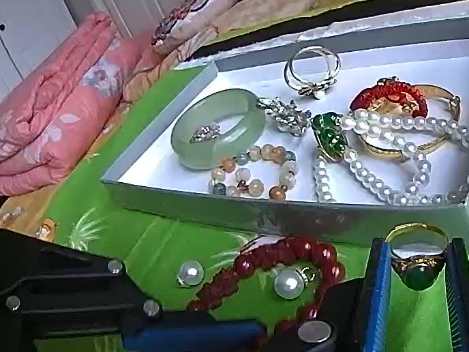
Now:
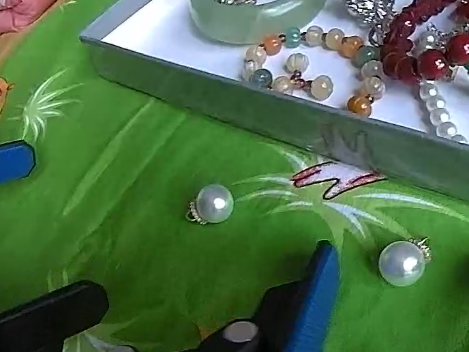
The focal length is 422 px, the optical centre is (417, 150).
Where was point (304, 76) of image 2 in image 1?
[246, 183]
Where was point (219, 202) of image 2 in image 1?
[192, 271]
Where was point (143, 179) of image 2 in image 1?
[153, 268]
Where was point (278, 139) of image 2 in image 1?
[232, 227]
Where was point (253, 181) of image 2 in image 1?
[217, 256]
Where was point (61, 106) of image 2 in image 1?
[97, 232]
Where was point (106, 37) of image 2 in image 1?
[120, 178]
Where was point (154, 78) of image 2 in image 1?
[153, 201]
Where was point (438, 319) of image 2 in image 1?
hidden
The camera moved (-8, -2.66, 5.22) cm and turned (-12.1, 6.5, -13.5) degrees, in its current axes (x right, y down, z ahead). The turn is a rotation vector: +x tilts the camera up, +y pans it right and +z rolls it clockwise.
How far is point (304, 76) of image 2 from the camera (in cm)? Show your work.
Match in image 1: (246, 183)
Lens distortion: too large to triangulate
Estimated depth ≈ 18.1 cm
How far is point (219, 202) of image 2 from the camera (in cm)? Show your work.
Match in image 1: (192, 271)
Lens distortion: too large to triangulate
Estimated depth ≈ 13.4 cm
